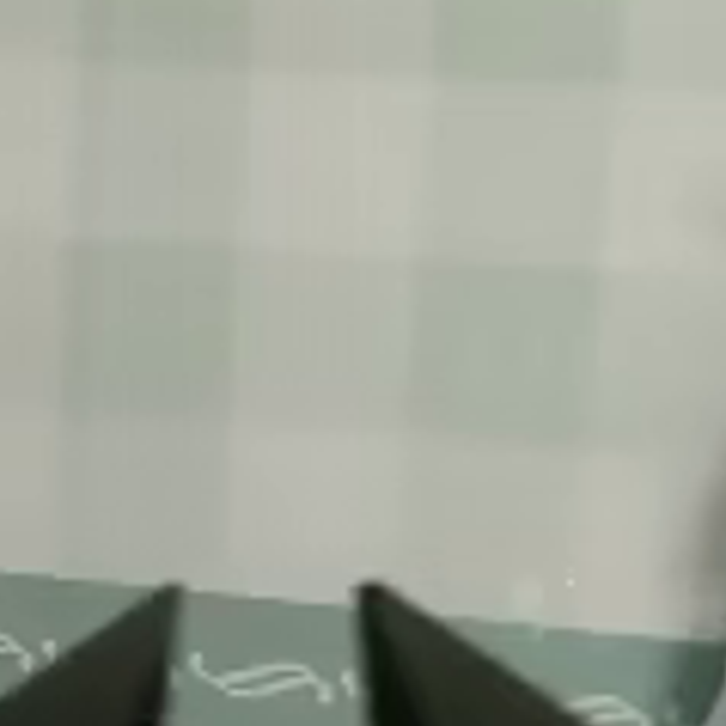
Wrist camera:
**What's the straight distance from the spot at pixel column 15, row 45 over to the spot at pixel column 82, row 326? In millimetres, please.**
Around 67 millimetres

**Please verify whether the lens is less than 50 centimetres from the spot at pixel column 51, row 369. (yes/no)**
Yes

